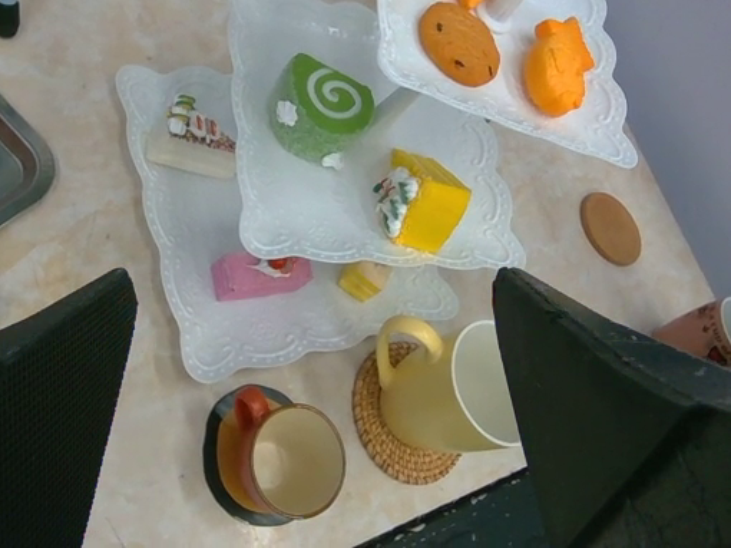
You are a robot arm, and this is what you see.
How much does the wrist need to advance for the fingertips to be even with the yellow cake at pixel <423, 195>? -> 147 mm
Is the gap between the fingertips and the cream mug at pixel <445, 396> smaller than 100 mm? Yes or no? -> no
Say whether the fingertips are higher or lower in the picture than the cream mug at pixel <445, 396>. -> higher
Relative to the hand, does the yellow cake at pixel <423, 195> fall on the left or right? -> right
